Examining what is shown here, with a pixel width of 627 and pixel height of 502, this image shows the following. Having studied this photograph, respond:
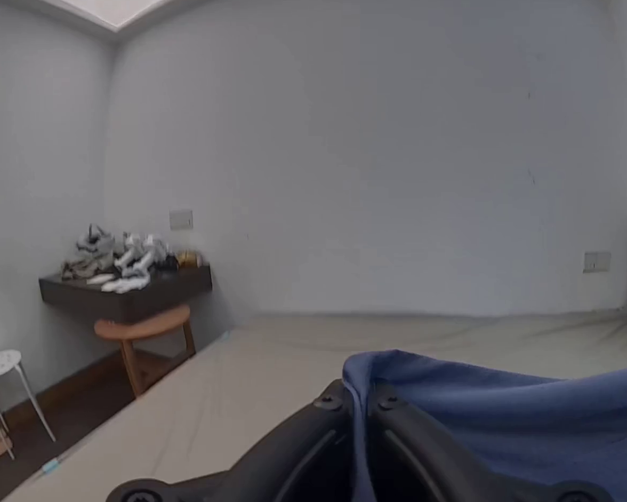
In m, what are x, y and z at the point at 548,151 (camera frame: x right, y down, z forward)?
(1.048, -0.464, 1.040)

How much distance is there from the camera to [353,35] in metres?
1.22

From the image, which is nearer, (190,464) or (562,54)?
(190,464)

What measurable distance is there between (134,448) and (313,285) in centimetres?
105.7

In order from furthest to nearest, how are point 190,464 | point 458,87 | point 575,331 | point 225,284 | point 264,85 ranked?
point 225,284 → point 264,85 → point 458,87 → point 575,331 → point 190,464

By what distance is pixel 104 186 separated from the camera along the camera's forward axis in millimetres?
1832

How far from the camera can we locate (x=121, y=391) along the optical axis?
1.57 m

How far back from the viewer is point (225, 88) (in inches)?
57.44

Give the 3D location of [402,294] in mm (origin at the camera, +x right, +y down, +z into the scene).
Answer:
(406, 204, 1343)

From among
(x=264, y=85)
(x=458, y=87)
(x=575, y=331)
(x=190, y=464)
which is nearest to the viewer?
(x=190, y=464)

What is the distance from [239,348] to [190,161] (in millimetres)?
1050

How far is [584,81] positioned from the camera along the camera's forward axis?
907 mm

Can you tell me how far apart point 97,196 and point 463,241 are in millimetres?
2274

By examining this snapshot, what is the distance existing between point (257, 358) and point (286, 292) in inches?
19.55

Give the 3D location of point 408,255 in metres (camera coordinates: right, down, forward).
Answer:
(0.425, 0.022, 1.309)

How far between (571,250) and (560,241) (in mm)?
82

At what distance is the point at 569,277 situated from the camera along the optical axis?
3.542 ft

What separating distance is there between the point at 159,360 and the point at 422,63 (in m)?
2.24

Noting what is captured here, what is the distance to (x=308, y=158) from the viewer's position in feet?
4.54

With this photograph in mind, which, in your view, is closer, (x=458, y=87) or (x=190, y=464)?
(x=190, y=464)

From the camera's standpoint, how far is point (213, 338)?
1708 mm

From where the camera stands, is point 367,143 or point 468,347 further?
point 367,143

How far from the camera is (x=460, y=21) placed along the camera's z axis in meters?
1.06
